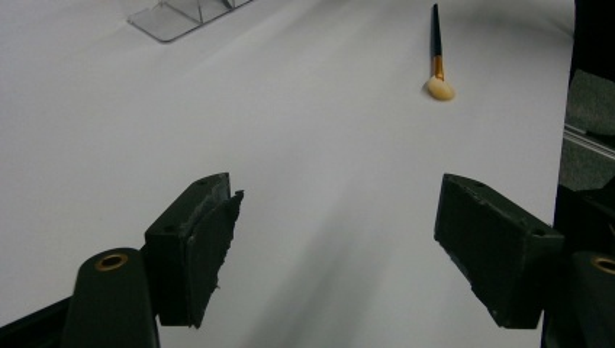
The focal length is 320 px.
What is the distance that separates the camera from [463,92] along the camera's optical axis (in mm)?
278

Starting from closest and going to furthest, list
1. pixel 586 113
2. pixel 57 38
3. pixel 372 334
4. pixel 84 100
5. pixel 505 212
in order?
pixel 505 212, pixel 372 334, pixel 84 100, pixel 57 38, pixel 586 113

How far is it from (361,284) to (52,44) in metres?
0.311

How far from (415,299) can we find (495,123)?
0.170 meters

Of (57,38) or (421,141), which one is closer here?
(421,141)

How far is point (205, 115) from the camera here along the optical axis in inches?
9.21

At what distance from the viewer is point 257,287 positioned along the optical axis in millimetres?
168

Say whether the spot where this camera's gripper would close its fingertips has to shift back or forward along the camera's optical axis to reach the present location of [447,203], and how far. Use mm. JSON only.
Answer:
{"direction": "back", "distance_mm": 18}

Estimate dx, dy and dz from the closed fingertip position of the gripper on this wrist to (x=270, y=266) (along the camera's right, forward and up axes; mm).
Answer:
(-30, 62, -44)

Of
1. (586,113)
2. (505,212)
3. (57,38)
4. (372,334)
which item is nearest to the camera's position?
(505,212)

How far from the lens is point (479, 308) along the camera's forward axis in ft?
0.566

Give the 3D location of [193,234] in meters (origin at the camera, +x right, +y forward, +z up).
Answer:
(-0.026, 0.070, -0.013)

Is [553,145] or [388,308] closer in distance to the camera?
[388,308]

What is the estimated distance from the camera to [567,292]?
0.209ft

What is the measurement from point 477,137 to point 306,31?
7.30 inches

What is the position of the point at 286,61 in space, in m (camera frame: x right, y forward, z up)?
(-0.019, 0.278, 0.100)

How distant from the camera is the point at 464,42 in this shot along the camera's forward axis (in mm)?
324

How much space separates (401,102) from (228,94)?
0.141m

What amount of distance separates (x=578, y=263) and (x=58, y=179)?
24.7cm

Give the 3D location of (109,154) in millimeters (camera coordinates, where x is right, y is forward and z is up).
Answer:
(-131, 207, 13)

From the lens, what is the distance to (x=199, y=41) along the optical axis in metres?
0.284

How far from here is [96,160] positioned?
0.203 metres

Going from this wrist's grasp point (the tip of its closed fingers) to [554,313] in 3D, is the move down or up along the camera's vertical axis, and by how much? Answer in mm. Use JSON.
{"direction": "down", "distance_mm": 23}

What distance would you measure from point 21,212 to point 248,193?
0.129 meters

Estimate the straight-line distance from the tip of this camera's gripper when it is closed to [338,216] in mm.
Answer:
86

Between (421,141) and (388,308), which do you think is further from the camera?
(421,141)

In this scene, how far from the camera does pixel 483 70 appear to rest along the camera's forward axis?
0.299 meters
